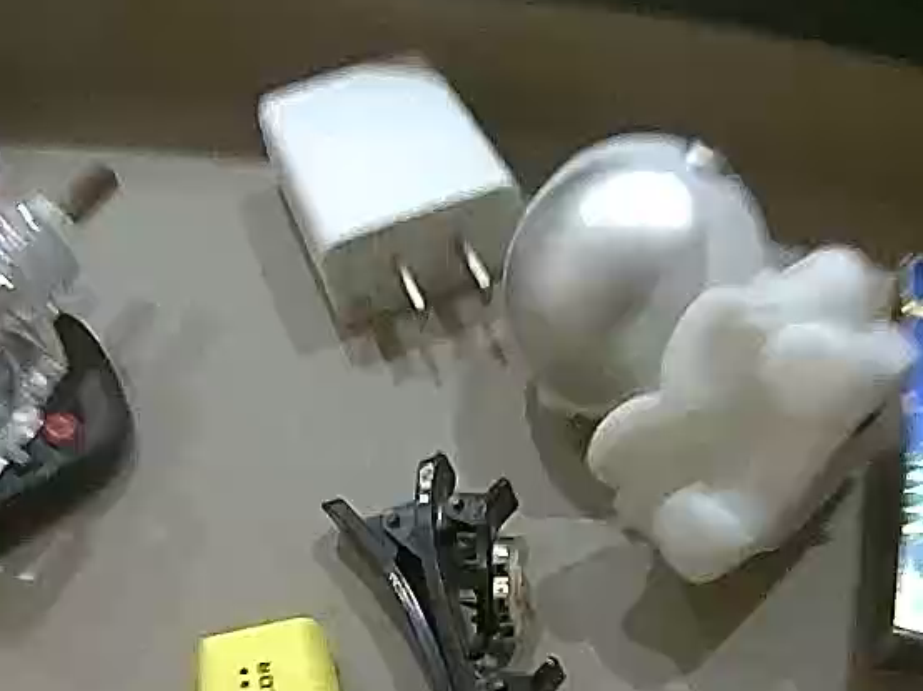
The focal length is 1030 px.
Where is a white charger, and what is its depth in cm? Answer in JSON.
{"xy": [402, 200], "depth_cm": 18.4}
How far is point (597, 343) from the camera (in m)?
0.158
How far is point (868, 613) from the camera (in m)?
0.160
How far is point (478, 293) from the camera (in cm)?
19.9
